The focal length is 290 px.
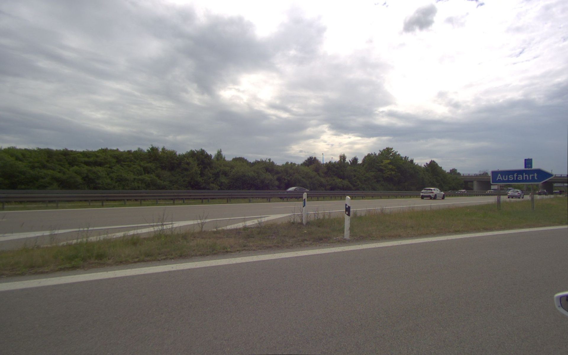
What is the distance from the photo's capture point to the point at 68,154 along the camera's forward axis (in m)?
33.5

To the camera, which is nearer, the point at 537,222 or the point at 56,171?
the point at 537,222

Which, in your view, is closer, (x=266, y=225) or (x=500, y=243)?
(x=500, y=243)

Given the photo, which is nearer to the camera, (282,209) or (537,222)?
(537,222)

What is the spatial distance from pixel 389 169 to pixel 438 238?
240 feet

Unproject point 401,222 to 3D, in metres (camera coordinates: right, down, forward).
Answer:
(4.29, 1.53, 10.80)

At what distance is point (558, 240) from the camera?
7755mm

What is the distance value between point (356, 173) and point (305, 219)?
5942 cm

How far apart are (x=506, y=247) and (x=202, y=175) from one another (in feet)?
122

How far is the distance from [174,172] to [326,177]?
105 feet

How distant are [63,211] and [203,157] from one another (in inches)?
1226

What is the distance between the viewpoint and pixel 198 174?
4179cm

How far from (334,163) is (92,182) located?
1851 inches

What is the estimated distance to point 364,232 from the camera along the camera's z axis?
8177mm

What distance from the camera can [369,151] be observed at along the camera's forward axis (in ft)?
252

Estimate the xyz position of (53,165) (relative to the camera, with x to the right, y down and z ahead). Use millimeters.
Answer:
(-24138, -1398, 30264)

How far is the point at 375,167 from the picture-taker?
74.5m

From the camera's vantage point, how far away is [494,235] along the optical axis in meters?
8.22

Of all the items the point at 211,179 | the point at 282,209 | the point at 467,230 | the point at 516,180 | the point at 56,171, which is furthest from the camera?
the point at 211,179

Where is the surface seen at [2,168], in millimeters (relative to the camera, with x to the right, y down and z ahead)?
(-26796, -1011, 27515)

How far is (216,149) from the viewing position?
53.1 m

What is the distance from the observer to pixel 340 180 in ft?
202

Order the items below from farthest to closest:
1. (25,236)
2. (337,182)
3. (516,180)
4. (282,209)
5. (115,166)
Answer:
(337,182), (115,166), (516,180), (282,209), (25,236)
